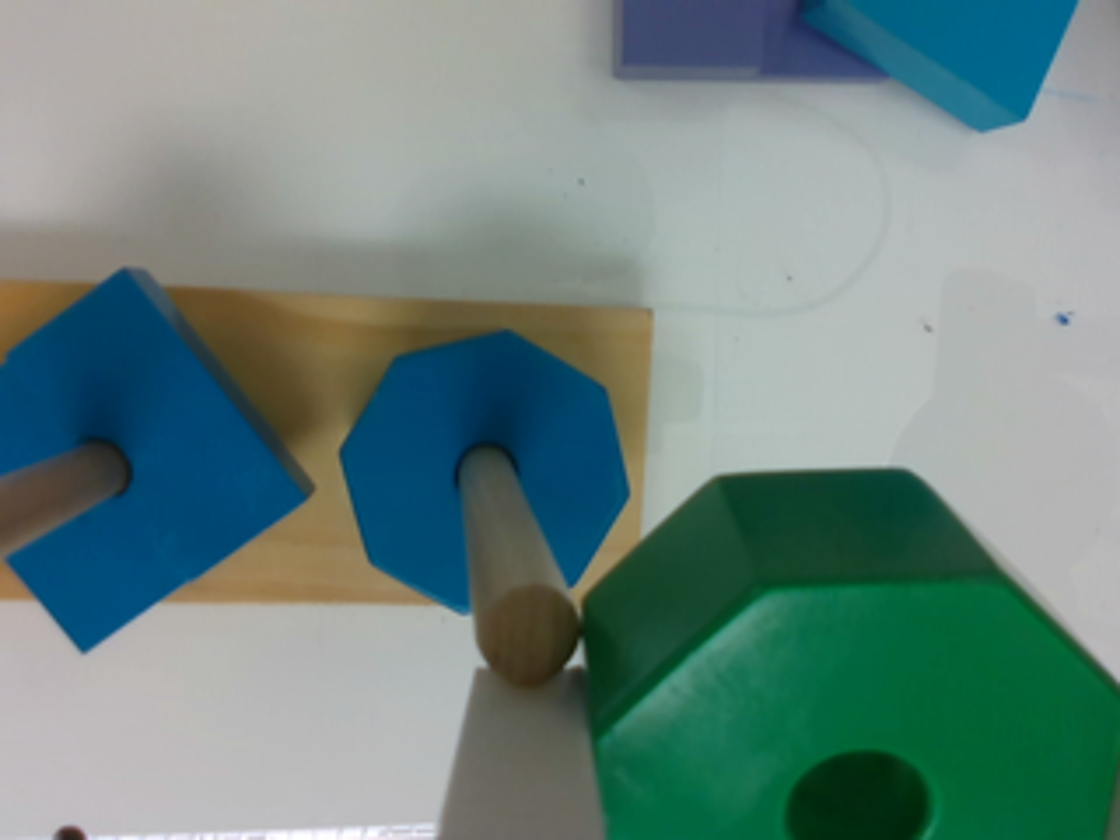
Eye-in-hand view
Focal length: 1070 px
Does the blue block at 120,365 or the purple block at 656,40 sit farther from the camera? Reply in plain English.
Probably the purple block.

